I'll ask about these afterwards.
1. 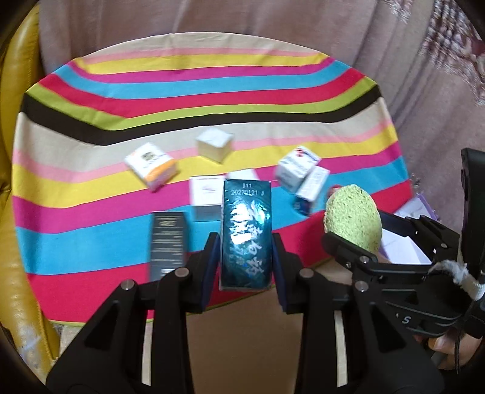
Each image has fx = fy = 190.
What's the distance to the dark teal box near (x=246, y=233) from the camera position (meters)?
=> roughly 0.105 meters
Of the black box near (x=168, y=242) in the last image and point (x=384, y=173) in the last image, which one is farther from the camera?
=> point (x=384, y=173) in the last image
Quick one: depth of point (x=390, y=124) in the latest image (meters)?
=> roughly 0.379 meters
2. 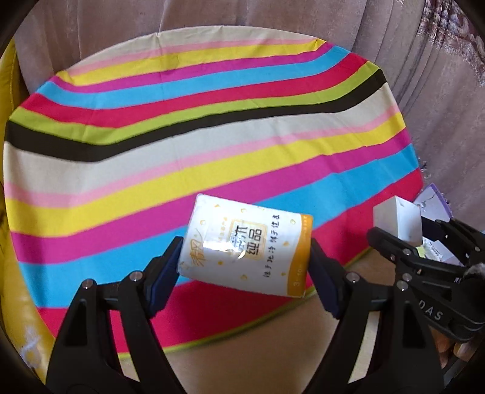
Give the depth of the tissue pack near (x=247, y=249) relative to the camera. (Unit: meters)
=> roughly 0.098 meters
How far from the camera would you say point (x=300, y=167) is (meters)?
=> roughly 0.285 meters
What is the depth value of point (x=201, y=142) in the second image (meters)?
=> roughly 0.298 meters
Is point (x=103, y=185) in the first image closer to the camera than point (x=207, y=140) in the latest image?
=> yep
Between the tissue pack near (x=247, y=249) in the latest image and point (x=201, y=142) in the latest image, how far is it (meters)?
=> roughly 0.241 meters
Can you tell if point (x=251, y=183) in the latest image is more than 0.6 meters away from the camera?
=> nope
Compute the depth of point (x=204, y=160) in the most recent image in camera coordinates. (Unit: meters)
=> roughly 0.275 meters
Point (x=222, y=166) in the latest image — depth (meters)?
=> roughly 0.272 meters
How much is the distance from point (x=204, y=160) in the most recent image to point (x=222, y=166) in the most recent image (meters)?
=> roughly 0.029 meters
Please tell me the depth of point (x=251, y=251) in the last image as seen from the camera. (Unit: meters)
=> roughly 0.097 meters
